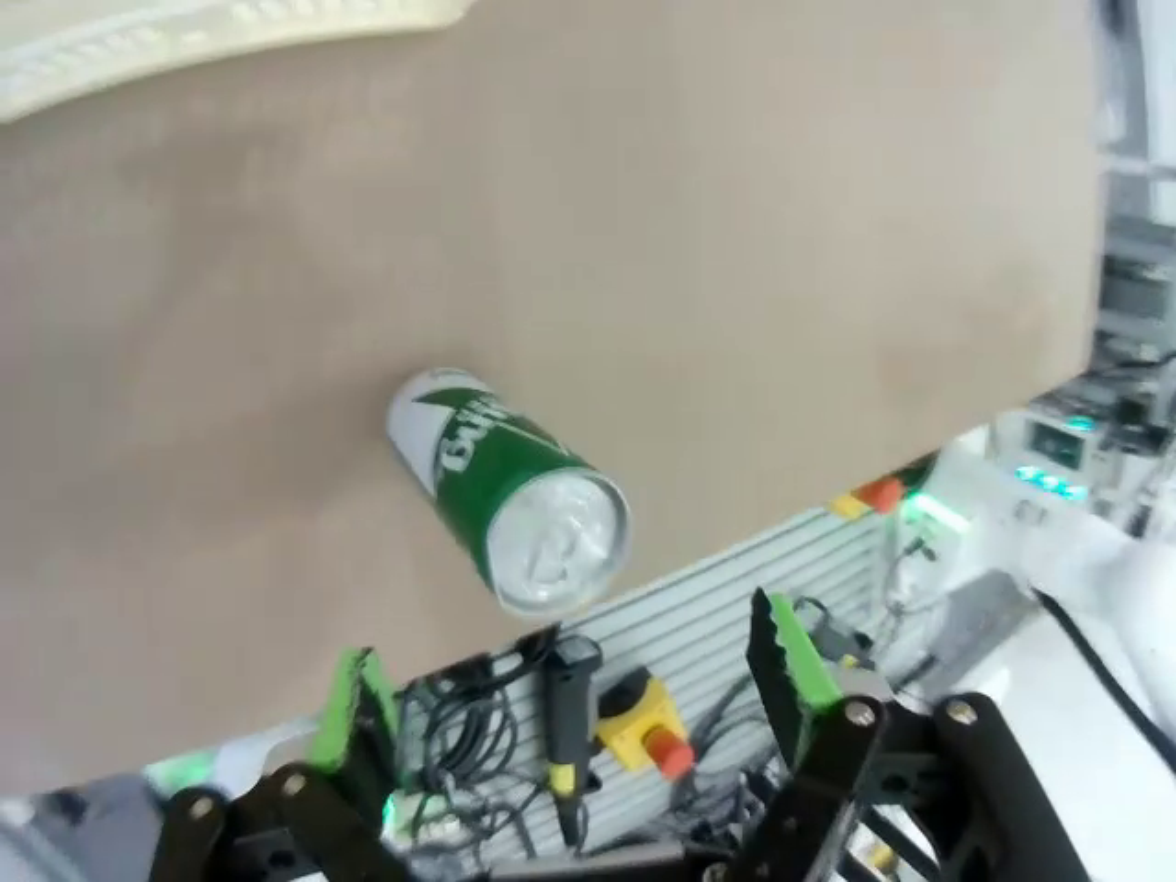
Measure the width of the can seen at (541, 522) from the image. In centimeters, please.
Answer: 4.7 cm
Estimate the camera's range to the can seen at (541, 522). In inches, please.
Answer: 7.9 in
